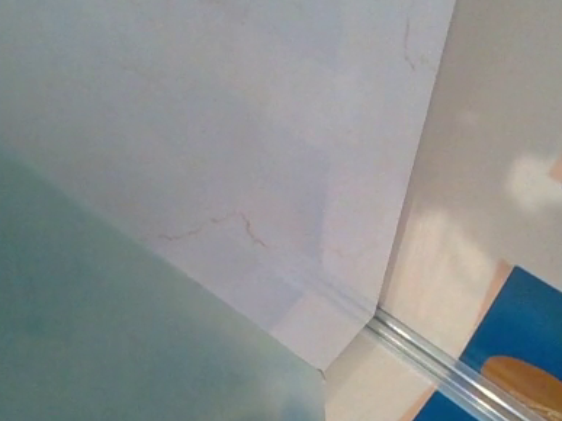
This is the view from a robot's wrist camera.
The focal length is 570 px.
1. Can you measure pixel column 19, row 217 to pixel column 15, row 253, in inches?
0.6 inches
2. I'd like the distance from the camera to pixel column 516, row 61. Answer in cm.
47.5 centimetres
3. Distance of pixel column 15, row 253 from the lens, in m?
0.211 metres
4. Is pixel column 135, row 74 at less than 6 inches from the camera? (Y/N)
N
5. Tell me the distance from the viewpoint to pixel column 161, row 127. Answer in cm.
25.1 centimetres
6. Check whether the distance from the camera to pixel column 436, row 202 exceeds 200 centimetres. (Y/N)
N
